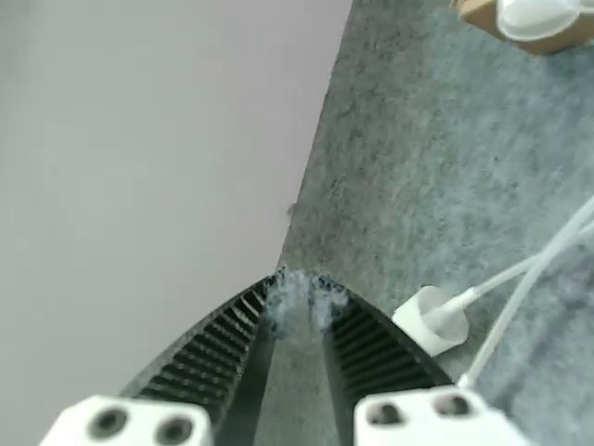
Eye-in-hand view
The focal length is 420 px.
does the surface at (344,271) sit closer to the lens than the surface at (417,426) does
Yes or no?

No

What's the camera's distance to the surface at (225,244)?

331 millimeters

What's the camera-distance offset of the surface at (205,281) beyond the surface at (363,147)?

54 millimeters

I'd like to know the distance between the surface at (363,147) and the surface at (417,426).

220 millimeters

Estimate the camera's range to the surface at (45,417).

287 millimeters

